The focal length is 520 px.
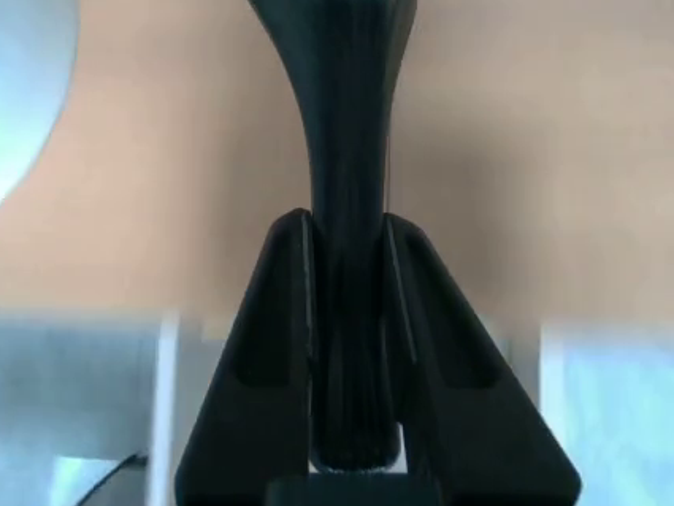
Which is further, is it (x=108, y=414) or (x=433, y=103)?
(x=108, y=414)

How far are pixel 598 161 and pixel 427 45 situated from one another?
7.9 cm

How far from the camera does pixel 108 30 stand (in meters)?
0.224

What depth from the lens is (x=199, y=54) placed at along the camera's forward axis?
21.9 centimetres

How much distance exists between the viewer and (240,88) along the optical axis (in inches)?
8.43

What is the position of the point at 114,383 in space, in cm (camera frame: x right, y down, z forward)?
(-43.8, 25.7, 100.2)

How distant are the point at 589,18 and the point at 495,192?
0.077 meters

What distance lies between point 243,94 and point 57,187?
0.091m

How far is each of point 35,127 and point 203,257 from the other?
9.5cm

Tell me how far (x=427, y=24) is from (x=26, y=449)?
1.175m

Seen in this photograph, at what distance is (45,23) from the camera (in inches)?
8.05

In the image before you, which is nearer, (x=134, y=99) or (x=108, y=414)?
(x=134, y=99)

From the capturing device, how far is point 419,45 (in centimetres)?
20.8

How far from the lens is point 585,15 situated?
0.659ft

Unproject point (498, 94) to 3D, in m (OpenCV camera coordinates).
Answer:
(0.062, -0.061, 0.201)

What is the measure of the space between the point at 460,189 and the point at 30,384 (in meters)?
1.119

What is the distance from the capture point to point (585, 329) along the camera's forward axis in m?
0.192

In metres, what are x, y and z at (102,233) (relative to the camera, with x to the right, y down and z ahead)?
(-0.099, -0.008, 0.213)

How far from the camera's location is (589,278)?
18.9 centimetres

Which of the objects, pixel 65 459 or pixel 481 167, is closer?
pixel 481 167

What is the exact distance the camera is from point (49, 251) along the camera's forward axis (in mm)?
214
